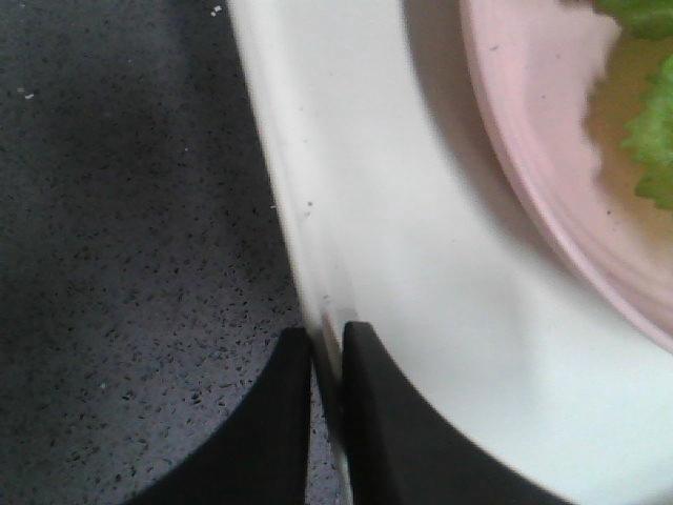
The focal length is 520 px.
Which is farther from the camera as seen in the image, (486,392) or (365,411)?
(486,392)

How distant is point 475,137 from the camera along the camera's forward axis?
140 millimetres

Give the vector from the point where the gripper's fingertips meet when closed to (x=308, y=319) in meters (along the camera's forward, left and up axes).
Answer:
(0.015, 0.004, 0.007)

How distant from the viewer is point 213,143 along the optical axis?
0.241 m

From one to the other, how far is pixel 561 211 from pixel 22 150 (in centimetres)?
21.1

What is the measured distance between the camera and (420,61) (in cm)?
13.6

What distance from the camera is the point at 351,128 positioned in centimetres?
13.8

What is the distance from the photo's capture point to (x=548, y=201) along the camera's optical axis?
0.444ft

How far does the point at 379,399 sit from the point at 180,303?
152 mm

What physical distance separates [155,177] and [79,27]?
0.264 feet

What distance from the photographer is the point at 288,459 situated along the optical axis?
6.7 cm

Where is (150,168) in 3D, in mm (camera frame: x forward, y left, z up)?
(232, 77, 28)

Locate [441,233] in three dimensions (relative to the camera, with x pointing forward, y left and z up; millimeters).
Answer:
(141, -32, -1)

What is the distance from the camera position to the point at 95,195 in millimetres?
224

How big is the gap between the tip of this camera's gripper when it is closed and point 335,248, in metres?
0.031

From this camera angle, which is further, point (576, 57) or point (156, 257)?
point (156, 257)

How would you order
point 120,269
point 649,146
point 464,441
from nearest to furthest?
point 464,441, point 649,146, point 120,269

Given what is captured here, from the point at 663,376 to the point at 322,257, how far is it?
10.4cm

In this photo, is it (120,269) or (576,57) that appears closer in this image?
(576,57)

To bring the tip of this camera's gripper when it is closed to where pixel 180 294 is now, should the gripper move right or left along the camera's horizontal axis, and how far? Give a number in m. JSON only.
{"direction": "left", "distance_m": 0.061}

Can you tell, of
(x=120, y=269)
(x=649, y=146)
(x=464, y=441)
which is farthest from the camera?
(x=120, y=269)

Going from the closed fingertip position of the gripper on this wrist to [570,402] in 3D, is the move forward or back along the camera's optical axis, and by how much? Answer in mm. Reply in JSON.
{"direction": "forward", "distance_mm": 24}

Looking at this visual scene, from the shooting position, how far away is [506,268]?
143mm

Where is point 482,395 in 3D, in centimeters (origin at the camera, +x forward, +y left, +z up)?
(14.1, -4.3, -4.5)

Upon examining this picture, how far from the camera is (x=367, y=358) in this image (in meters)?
0.098

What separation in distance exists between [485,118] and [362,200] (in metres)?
0.038

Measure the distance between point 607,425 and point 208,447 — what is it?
0.123 m
